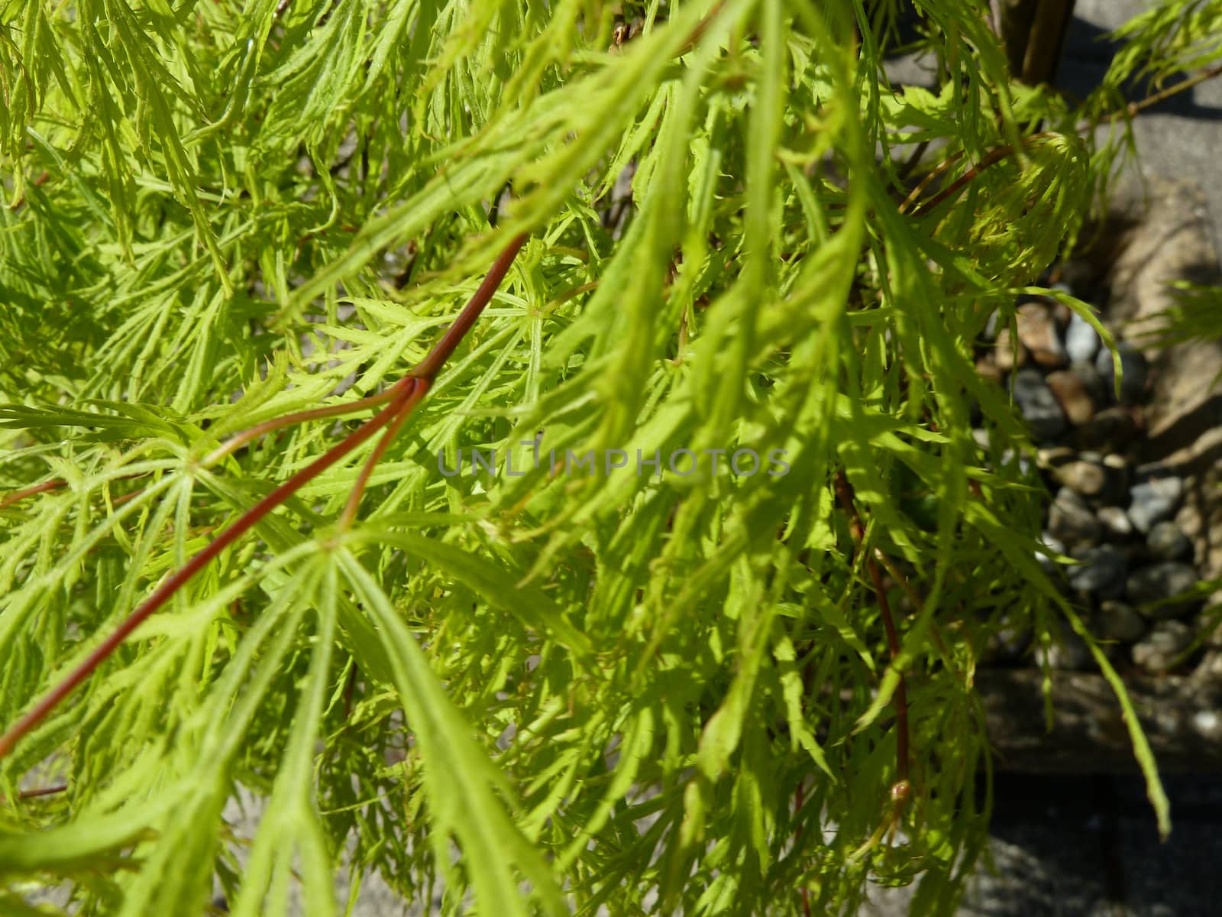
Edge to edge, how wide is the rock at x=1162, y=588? Roughly 2.7 cm.
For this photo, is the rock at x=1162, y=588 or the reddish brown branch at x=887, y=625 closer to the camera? Should be the reddish brown branch.
